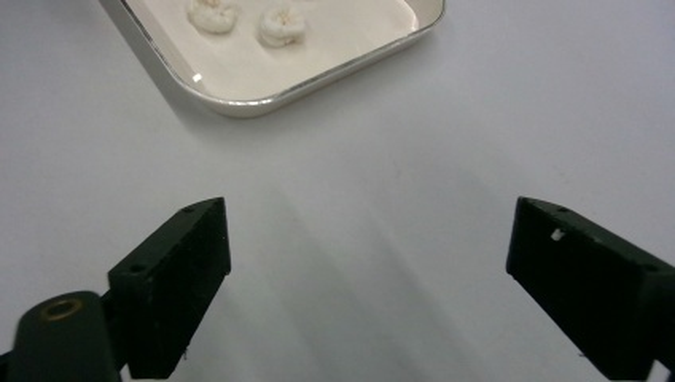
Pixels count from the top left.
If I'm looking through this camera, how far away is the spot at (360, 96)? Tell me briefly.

About 7 inches.

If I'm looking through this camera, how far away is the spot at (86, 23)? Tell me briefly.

About 6 inches.

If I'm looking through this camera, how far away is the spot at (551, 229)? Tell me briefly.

About 3 inches.

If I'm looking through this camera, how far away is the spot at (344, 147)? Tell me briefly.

About 6 inches.

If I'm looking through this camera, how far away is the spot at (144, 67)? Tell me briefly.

About 6 inches.

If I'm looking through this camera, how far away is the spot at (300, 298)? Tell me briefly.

About 5 inches.

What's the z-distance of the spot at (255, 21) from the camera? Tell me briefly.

7 inches from the camera.

